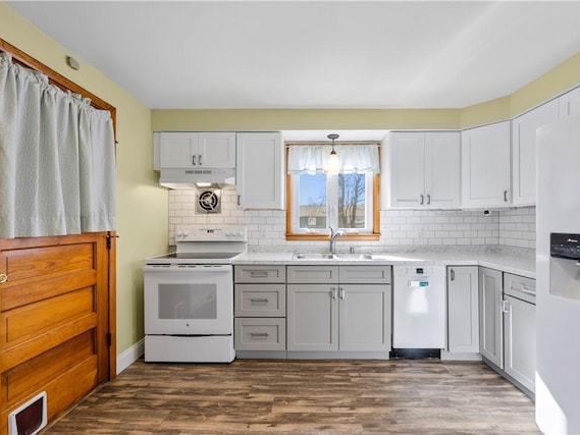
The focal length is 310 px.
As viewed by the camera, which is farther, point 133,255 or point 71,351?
point 133,255

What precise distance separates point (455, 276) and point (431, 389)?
0.96 metres

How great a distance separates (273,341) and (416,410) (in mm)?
1259

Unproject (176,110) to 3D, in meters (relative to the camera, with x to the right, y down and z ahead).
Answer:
(-1.14, -1.08, 3.14)

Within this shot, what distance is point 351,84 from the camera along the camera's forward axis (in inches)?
98.4

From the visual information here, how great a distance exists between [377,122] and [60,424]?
134 inches

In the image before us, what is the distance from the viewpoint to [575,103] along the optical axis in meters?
2.01

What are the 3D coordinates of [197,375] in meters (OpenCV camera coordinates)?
(-0.76, 1.30, 2.55)

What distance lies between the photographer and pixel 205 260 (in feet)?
9.14

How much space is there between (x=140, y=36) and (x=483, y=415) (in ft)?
10.7

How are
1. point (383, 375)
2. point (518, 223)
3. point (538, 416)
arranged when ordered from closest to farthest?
point (538, 416)
point (383, 375)
point (518, 223)

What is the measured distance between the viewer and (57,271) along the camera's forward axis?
2012mm

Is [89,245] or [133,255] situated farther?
[133,255]

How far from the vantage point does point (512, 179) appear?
8.63 ft

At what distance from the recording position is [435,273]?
8.85 ft

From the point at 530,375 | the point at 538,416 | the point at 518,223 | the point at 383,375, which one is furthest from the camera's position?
the point at 518,223

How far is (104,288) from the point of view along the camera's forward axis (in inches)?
96.3

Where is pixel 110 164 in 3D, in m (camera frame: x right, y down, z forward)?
(-1.36, -0.40, 2.37)

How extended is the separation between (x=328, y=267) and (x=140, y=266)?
175 centimetres

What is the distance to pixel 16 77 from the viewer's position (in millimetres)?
1675

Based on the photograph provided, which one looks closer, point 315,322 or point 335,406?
point 335,406

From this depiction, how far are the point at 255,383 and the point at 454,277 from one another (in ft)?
6.28

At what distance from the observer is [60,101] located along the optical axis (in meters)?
1.95
